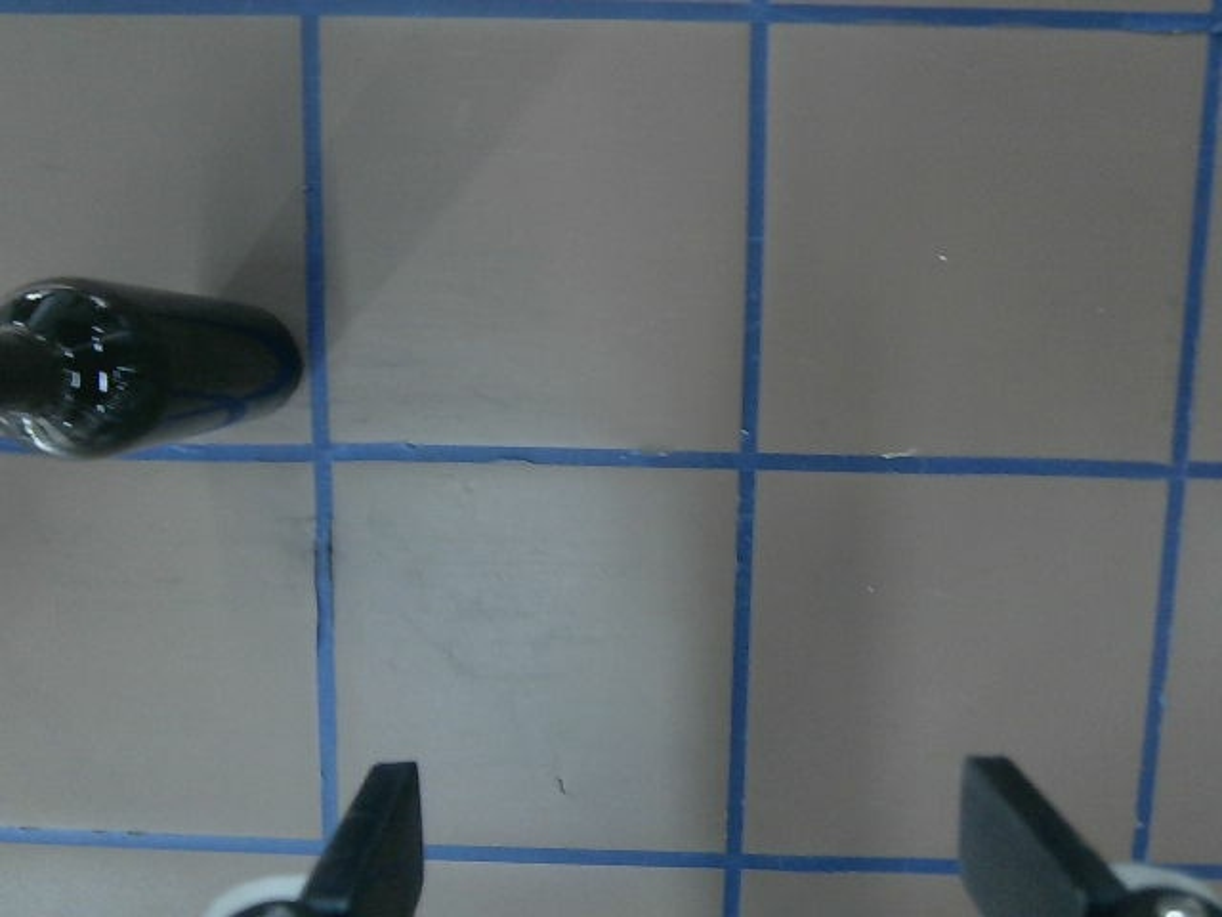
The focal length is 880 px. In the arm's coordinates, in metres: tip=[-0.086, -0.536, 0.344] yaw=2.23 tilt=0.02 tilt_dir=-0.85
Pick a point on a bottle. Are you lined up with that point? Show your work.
Bottle: at (111, 367)
Where the gripper would land: (651, 498)
Offset right in the picture: about -0.208 m
Offset up in the picture: about 0.075 m
Picture right, in the arm's axes = (cos(yaw), sin(yaw)) = (cos(2.23), sin(2.23)) = (-0.612, 0.790)
Picture up, in the arm's axes = (-sin(yaw), cos(yaw)) = (-0.790, -0.612)
Move = offset right * picture right + offset up * picture up = -0.208 * (-0.612, 0.790) + 0.075 * (-0.790, -0.612) = (0.068, -0.210) m
Target = tip + move = (-0.086, -0.536) + (0.068, -0.210) = (-0.018, -0.746) m
Distance to move = sqrt(0.068^2 + (-0.210)^2) = 0.221 m
Lined up (within 0.02 m)? 0.221 >= 0.02, so no
